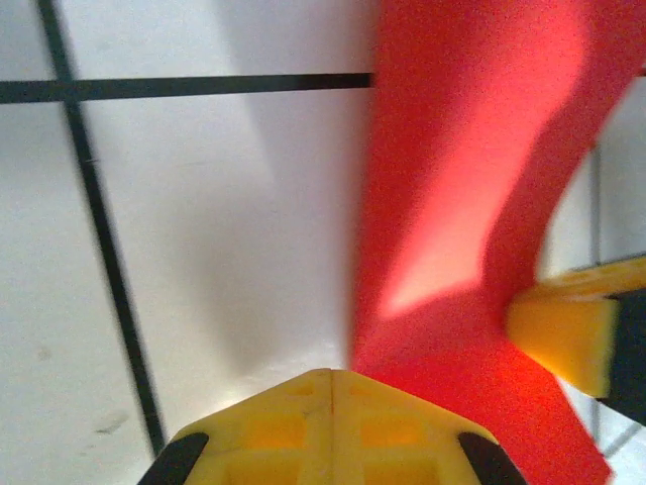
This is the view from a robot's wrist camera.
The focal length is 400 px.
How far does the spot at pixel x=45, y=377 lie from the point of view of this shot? 8.1 centimetres
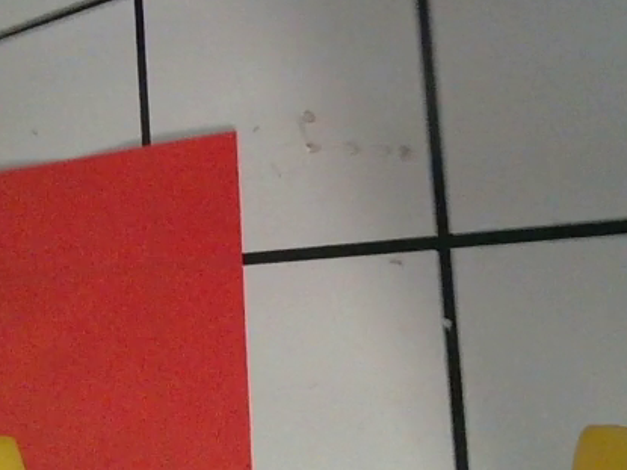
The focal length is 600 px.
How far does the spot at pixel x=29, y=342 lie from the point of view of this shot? 22.8 centimetres
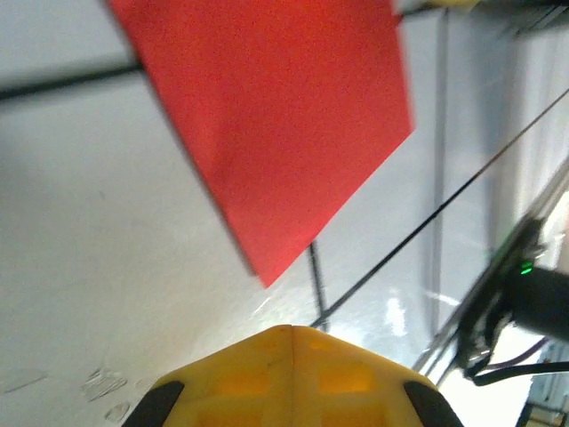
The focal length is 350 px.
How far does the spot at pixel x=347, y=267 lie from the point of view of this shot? 14.4 centimetres
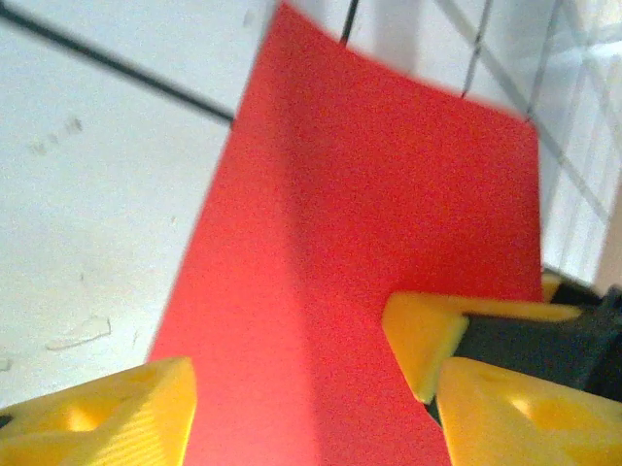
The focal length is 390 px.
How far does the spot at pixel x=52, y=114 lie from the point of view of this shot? 9.1 centimetres
